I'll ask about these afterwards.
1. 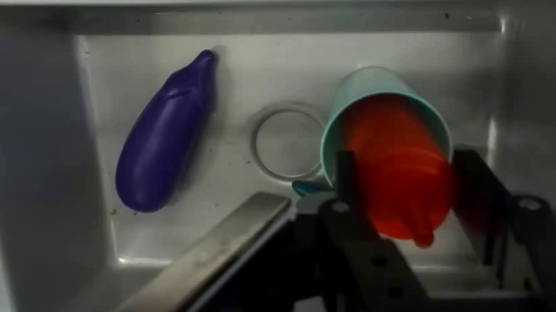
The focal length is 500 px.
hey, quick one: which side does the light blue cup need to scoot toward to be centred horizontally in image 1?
left
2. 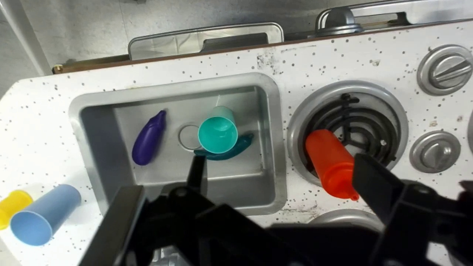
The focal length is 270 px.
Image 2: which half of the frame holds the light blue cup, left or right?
left
